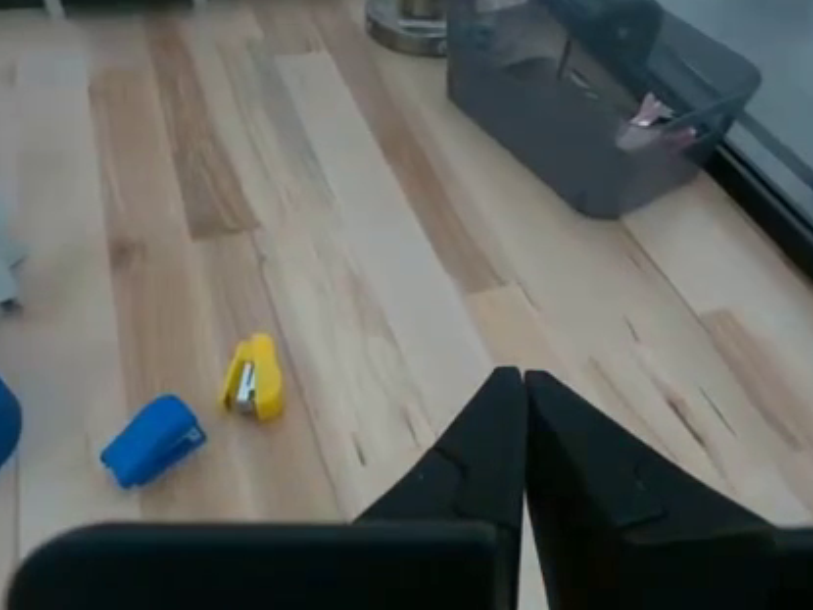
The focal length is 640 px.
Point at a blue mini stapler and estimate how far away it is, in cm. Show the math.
Pixel: (163, 432)
Edges: (133, 418), (168, 465)
Apparent span = √((168 − 133)² + (465 − 418)²) = 59 px
Physical span ≈ 2.5 cm
Distance = focal length × physical span ÷ apparent span = 640 × 2.5 ÷ 59 = 27.1 cm
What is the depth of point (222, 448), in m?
0.29
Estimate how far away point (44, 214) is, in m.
0.37
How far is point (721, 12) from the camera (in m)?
2.74
